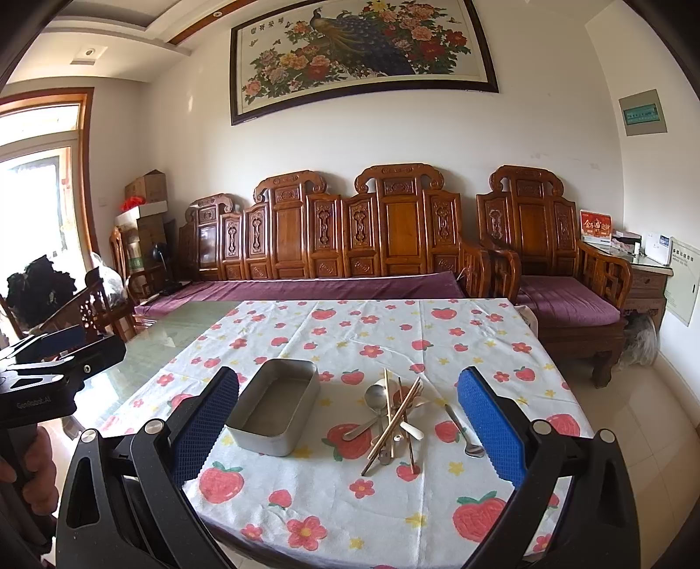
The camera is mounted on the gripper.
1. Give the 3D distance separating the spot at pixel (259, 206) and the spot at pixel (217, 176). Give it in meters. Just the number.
0.49
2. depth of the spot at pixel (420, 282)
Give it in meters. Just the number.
1.36
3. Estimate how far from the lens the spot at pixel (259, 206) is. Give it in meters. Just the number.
1.70
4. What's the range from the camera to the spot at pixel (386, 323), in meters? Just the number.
0.78
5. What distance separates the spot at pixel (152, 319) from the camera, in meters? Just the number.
1.42
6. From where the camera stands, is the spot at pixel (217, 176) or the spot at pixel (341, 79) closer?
spot at pixel (341, 79)
